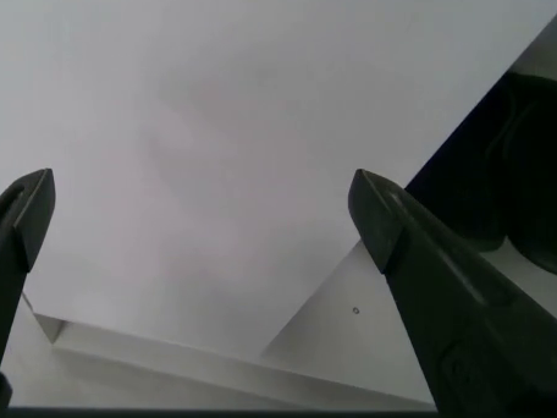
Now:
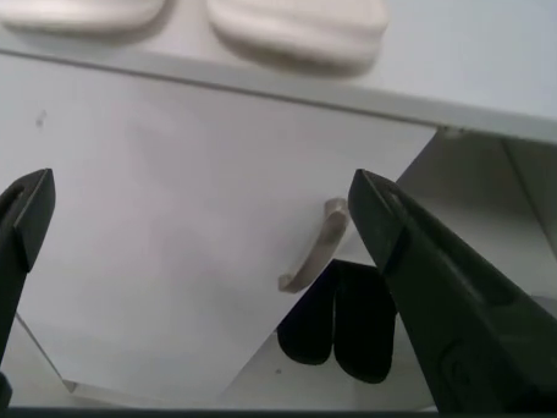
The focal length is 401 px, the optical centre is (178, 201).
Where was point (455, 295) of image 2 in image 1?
on the gripper
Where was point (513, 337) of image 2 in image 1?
on the gripper
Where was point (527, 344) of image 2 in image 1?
on the gripper
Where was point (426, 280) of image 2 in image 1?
on the gripper
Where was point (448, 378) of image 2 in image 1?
on the gripper
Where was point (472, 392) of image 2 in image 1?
on the gripper
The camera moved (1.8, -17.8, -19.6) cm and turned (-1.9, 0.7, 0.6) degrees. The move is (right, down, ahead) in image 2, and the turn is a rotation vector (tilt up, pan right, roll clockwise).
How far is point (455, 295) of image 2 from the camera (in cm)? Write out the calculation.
In image 1: it moves with the camera, so can't triangulate
Depth by eye ≈ 7.9 cm
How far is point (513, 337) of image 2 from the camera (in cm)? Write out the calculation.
In image 1: it moves with the camera, so can't triangulate
Depth by eye ≈ 6.8 cm
